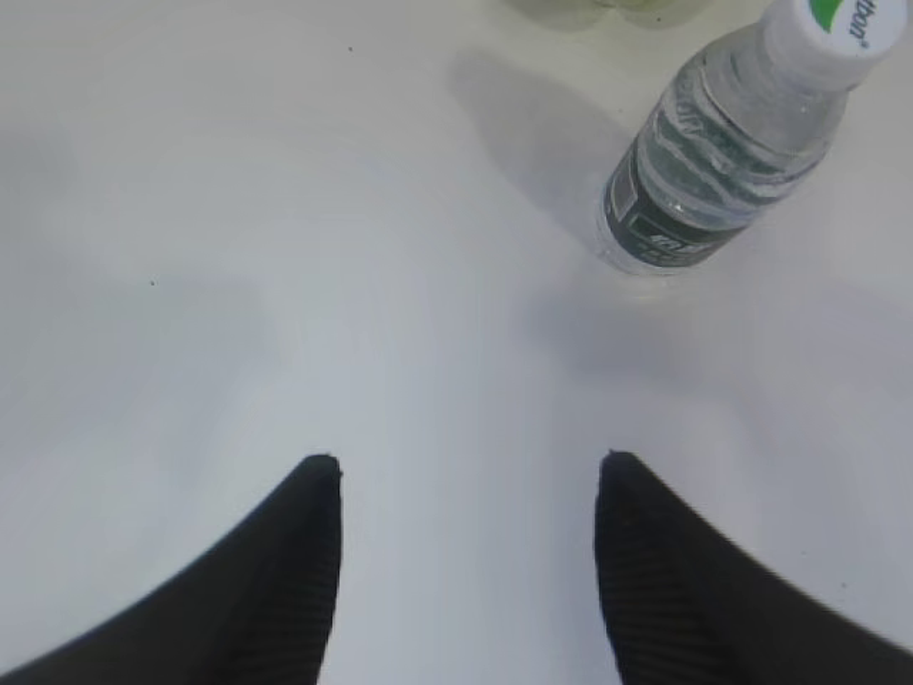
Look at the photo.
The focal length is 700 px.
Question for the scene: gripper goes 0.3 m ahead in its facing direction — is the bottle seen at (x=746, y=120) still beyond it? no
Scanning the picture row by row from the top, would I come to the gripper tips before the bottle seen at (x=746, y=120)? No.
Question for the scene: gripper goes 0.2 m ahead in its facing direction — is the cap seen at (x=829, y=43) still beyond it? no
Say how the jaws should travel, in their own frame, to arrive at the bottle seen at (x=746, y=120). The TCP reaches the bottle seen at (x=746, y=120) after a tool-frame translation of 8.6 cm right, 5.2 cm up and 12.5 cm forward.
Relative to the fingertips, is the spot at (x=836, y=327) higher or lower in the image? The spot at (x=836, y=327) is higher in the image.
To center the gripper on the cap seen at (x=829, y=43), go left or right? I'm going with right.
